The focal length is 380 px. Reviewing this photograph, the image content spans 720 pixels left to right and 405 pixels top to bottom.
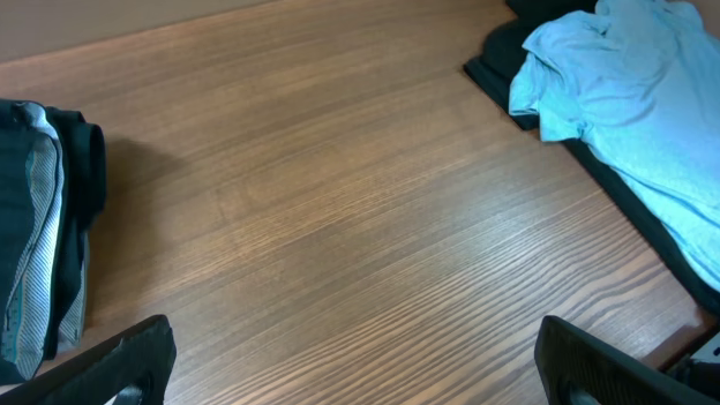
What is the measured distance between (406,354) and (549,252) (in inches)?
9.66

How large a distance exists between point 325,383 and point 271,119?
34.2 cm

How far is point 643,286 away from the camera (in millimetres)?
514

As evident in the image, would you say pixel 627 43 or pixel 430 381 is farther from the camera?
pixel 627 43

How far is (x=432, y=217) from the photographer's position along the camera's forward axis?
50.0 centimetres

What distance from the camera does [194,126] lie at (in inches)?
19.48

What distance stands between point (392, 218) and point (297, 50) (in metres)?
0.30

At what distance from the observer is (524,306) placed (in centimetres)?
47.4

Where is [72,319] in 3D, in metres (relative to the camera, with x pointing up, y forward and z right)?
(-0.110, 0.350, -0.273)

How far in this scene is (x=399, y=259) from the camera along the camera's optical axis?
1.545 feet

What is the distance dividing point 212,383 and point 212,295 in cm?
9.0

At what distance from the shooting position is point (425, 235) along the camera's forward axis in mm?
488

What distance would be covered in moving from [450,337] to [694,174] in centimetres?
46.6

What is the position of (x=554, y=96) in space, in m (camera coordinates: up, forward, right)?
(0.170, 0.595, 0.310)

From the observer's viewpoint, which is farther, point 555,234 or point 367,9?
point 367,9

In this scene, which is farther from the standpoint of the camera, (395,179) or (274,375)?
(395,179)

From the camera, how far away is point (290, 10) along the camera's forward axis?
598mm

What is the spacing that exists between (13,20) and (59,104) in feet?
0.43

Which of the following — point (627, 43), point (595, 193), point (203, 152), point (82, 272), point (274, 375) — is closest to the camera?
point (82, 272)

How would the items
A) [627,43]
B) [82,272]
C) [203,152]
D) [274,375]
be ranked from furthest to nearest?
[627,43], [203,152], [274,375], [82,272]

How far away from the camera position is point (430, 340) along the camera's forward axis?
43.9cm

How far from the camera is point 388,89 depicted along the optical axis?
1.874 ft

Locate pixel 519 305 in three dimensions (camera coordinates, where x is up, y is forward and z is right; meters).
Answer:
(-0.130, 0.474, 0.202)
